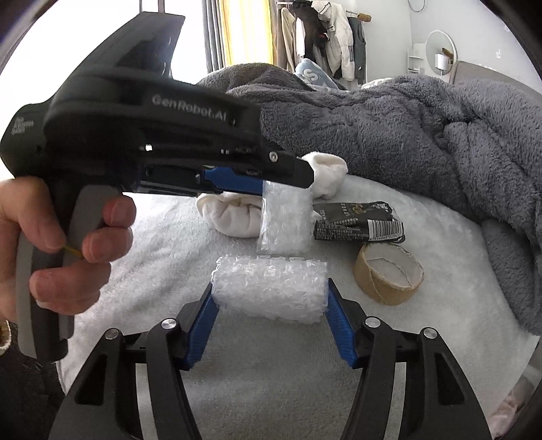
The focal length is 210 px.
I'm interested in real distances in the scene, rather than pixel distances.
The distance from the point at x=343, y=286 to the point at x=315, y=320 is 0.046 m.
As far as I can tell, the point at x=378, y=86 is 0.300 m from the camera.
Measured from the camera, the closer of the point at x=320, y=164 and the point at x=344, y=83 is the point at x=320, y=164.
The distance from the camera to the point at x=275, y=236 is 0.138 m.
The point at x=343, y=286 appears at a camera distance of 0.132 m.
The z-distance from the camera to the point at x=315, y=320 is 0.095 m.
